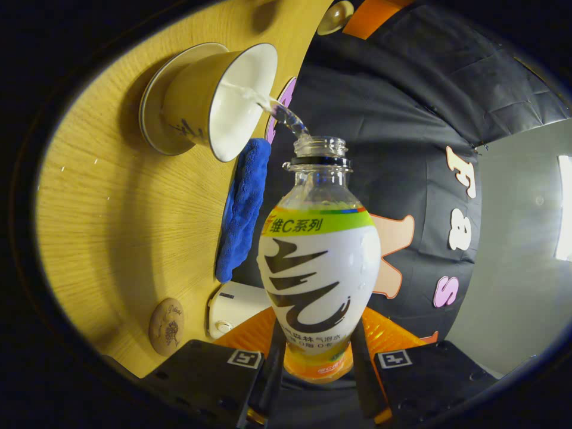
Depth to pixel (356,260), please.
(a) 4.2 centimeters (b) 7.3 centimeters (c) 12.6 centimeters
(b) 7.3 centimeters

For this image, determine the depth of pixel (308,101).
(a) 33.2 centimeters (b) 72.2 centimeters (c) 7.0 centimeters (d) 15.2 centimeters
(b) 72.2 centimeters

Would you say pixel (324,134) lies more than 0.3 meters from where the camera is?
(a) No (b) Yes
(b) Yes

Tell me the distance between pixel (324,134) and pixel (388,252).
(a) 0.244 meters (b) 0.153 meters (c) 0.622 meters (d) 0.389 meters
(c) 0.622 meters

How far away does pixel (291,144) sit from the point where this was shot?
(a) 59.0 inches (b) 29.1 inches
(b) 29.1 inches

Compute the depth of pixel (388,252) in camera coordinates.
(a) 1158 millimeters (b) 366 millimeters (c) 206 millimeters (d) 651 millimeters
(d) 651 millimeters

